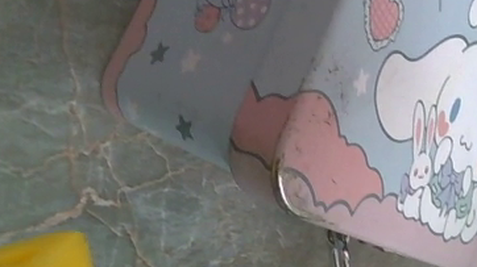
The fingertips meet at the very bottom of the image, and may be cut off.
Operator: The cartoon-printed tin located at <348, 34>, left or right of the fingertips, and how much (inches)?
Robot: Right: 0.5 inches.
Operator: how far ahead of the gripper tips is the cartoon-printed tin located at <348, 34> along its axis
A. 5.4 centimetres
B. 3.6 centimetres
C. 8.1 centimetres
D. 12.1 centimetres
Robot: B
